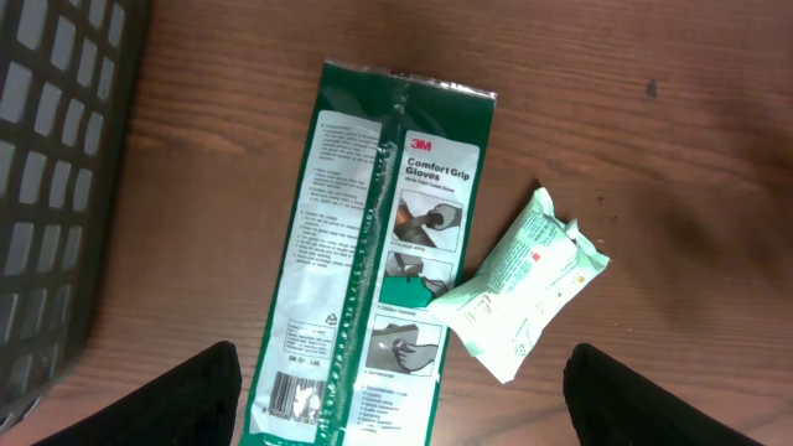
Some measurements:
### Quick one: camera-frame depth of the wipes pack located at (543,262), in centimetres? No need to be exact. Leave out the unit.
29

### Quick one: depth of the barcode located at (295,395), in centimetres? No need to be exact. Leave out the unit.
28

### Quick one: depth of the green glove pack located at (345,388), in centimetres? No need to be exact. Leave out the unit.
28

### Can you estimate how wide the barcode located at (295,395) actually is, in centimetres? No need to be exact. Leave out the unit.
3

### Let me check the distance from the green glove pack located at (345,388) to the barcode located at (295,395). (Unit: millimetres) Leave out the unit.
34

